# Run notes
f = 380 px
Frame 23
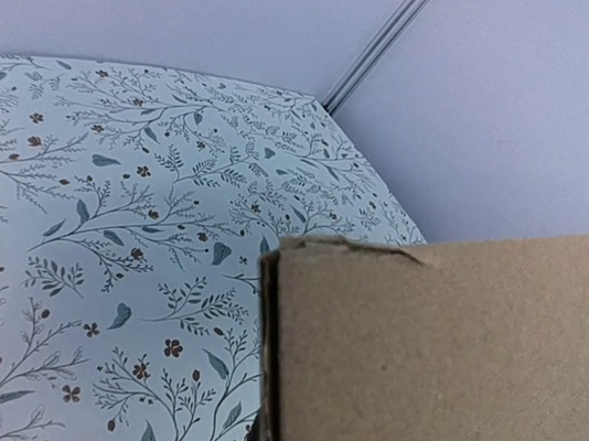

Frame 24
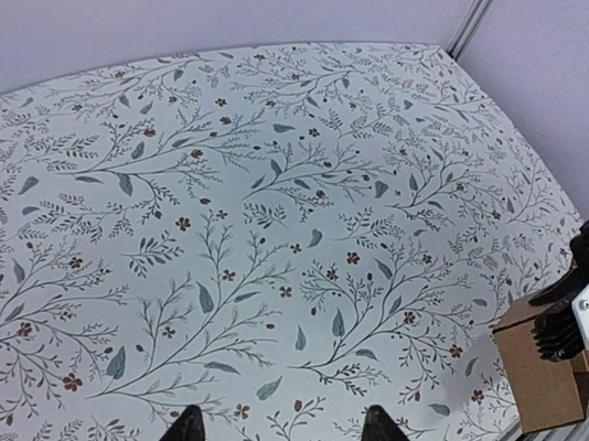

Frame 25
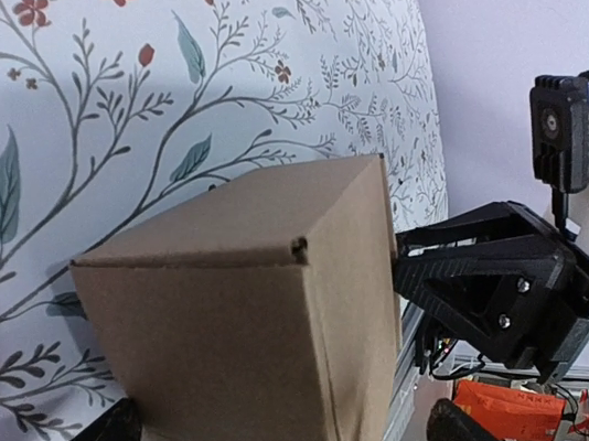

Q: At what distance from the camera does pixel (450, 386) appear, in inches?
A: 29 inches
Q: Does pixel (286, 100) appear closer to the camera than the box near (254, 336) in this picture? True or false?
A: false
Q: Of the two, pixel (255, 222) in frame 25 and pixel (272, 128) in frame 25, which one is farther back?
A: pixel (272, 128) in frame 25
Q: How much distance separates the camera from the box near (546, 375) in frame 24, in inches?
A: 10 inches
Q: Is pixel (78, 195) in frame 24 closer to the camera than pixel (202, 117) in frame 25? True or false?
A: false
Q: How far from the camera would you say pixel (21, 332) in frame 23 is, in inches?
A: 8 inches
